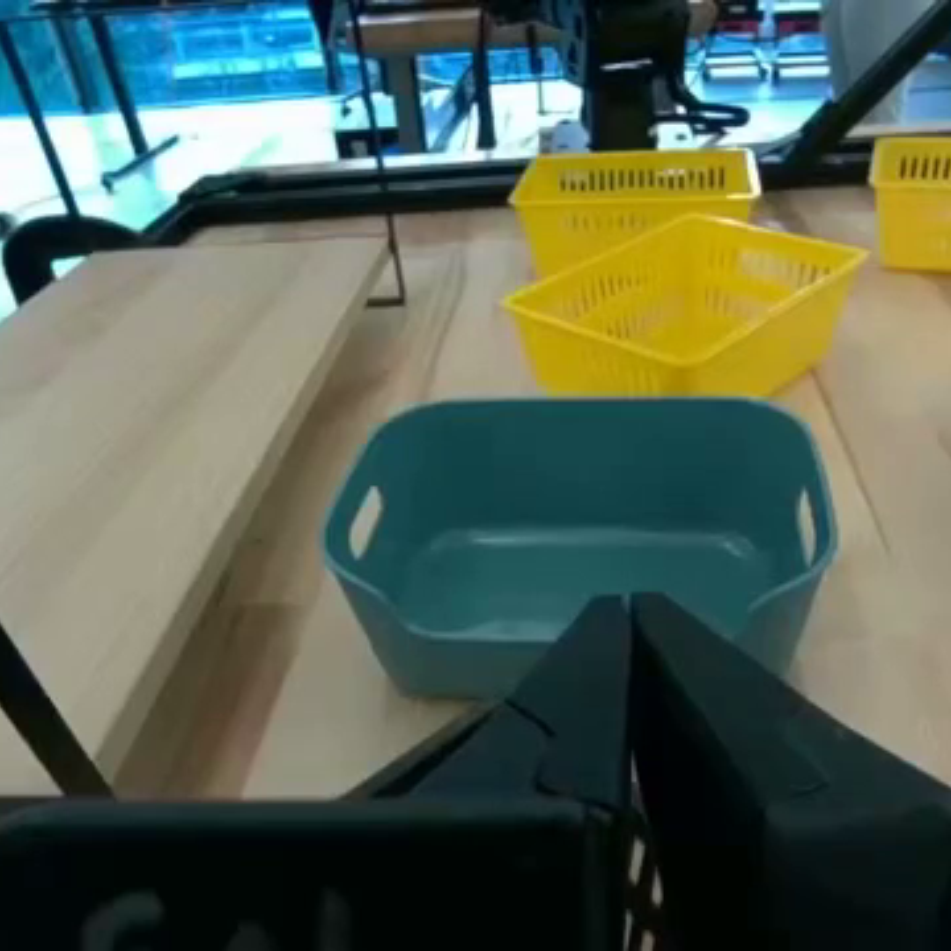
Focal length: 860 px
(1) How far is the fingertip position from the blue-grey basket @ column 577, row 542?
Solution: 0.233 m
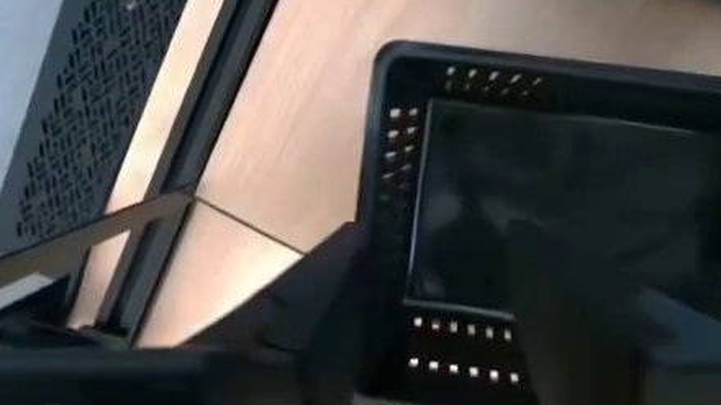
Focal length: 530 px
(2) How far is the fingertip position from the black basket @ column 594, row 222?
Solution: 0.128 m
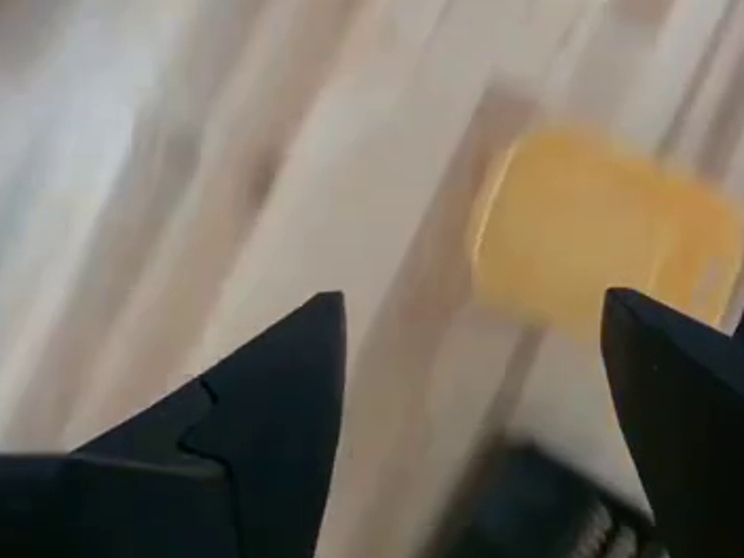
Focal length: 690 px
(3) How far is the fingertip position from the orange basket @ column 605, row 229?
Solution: 0.356 m
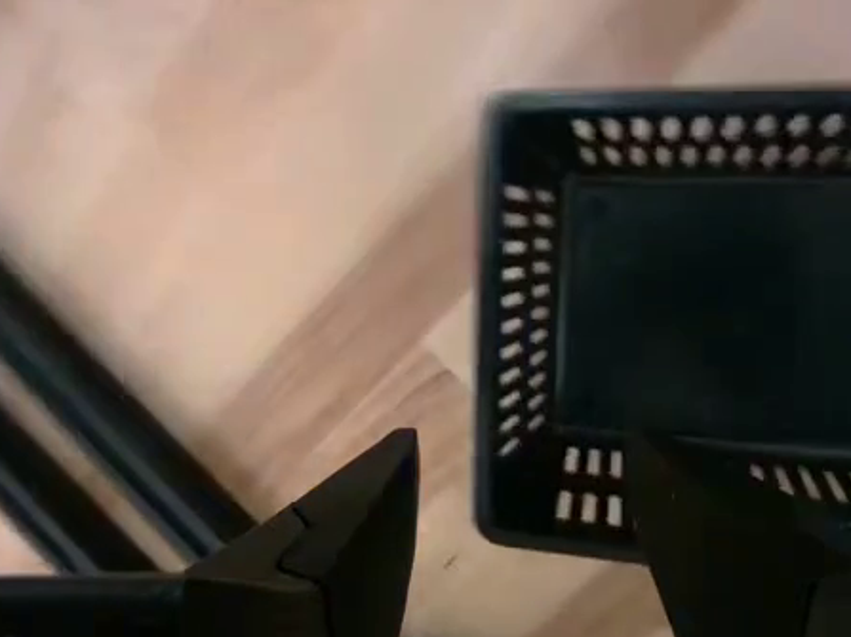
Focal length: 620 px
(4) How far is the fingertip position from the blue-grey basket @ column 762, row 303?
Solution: 0.115 m
